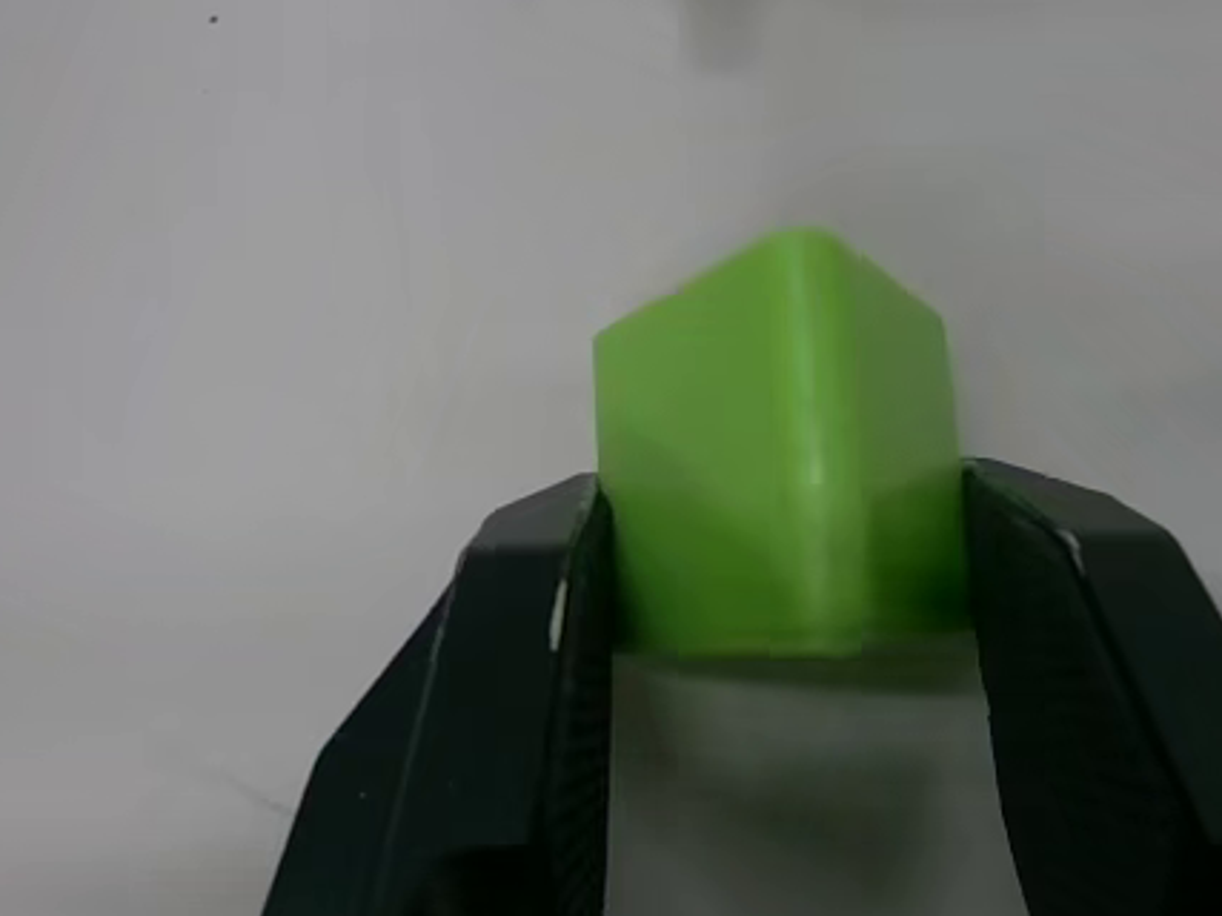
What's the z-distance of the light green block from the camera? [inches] 3.1
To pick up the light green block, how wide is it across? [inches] 1.2
